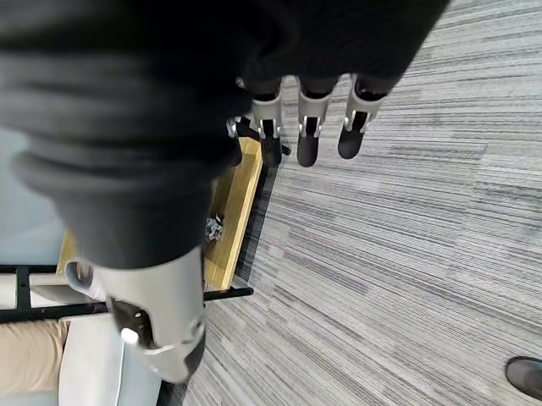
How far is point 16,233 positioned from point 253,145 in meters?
0.706

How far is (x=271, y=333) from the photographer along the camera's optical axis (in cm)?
87.1

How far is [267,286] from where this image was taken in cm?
91.5

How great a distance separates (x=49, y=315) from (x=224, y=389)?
68.4 cm

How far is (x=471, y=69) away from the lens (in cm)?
58.7

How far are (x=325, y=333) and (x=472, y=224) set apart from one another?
1.459 ft

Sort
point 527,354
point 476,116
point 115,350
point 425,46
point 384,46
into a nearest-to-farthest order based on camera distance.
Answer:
point 384,46 → point 527,354 → point 476,116 → point 425,46 → point 115,350

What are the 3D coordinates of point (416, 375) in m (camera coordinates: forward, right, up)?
(0.578, 0.343, -0.350)

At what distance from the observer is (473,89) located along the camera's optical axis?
0.579 metres

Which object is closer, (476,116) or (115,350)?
(476,116)

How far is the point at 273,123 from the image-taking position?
5.58 inches

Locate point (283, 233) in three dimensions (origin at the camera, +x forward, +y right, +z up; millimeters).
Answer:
(900, 84, -62)

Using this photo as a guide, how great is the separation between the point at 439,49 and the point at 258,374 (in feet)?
3.453

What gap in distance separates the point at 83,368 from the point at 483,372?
1139 mm

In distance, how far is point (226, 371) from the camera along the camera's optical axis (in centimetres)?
98.9

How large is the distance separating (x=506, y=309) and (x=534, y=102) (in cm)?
40.2

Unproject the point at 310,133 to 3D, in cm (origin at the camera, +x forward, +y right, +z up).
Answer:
(16.2, 3.2, 5.0)

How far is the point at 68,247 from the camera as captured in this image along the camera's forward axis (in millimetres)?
747

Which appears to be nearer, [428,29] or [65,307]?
[428,29]

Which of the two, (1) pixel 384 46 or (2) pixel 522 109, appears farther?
(2) pixel 522 109

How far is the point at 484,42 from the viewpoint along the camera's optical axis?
22.59 inches

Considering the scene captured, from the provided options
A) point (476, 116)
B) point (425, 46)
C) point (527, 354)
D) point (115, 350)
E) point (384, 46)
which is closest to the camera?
point (384, 46)

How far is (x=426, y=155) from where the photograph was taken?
630 mm
